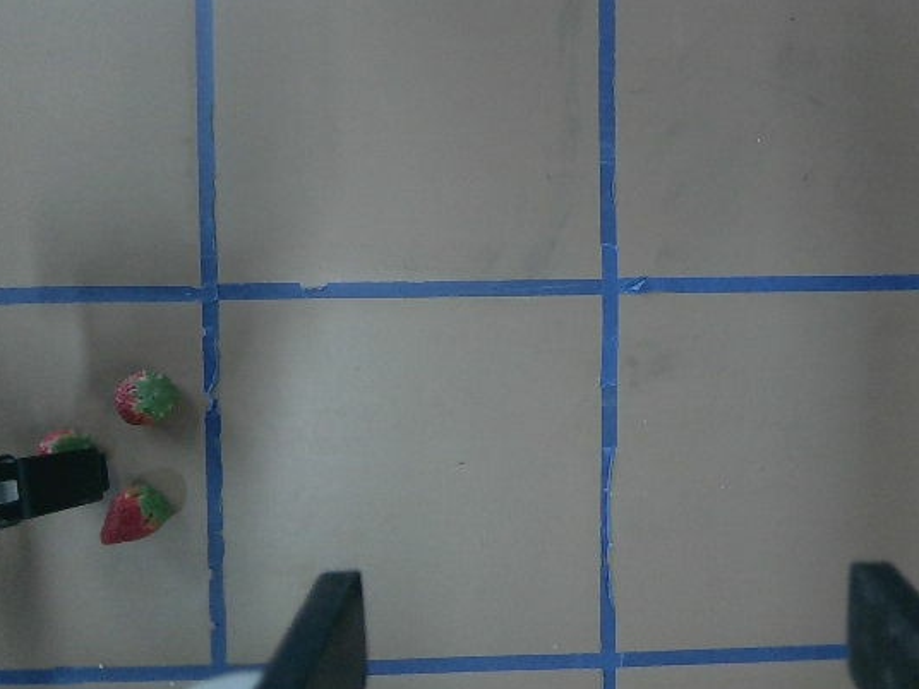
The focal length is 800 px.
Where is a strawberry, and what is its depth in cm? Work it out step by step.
Position in the image: (139, 509)
Endpoints: (117, 498), (145, 535)
Span in the image = sqrt((145 - 117)^2 + (535 - 498)^2) = 46 px
Real span: about 2.7 cm
Depth = focal length * real span / span in the image = 800 * 2.7 / 46 = 47.0 cm
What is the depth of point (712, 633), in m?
0.510
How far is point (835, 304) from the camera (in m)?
0.504
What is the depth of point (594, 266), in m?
0.495
